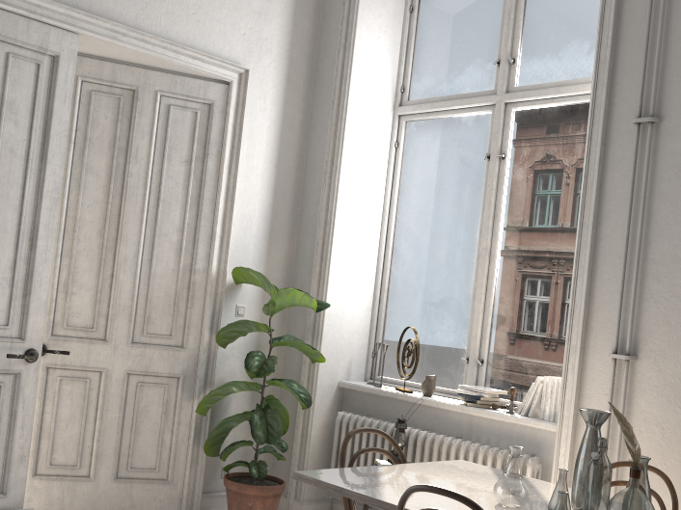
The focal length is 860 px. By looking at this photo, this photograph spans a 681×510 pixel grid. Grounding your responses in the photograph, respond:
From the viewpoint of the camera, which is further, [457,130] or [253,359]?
[457,130]

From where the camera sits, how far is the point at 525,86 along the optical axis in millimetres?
5423

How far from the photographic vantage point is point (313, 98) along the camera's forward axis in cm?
606

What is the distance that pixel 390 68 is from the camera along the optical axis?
6.09m

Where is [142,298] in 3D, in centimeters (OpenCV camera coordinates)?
(-125, 27, 534)

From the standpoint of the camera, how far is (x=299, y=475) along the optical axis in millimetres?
3314

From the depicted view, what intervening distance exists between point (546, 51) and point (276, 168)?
1887 mm

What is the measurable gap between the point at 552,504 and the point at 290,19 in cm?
389

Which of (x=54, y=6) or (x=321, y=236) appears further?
(x=321, y=236)

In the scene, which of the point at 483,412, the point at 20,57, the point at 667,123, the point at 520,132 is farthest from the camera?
the point at 520,132

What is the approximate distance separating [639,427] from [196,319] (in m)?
2.72

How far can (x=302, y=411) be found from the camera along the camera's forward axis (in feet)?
18.8

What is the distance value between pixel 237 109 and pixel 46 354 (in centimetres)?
197

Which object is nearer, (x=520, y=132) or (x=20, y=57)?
(x=20, y=57)

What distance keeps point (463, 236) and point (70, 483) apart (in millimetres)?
2930

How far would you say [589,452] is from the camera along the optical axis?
3.21m

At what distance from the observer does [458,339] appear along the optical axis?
556 cm

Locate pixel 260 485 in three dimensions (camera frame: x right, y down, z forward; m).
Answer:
(-0.49, 1.43, 5.26)

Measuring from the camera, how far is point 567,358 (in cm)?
443

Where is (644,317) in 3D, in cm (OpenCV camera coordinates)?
(146, 30, 419)

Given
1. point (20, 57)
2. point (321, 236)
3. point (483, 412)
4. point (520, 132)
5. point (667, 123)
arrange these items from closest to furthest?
point (667, 123) < point (20, 57) < point (483, 412) < point (520, 132) < point (321, 236)

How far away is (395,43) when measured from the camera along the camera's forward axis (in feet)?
20.1

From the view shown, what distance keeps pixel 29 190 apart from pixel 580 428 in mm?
3179
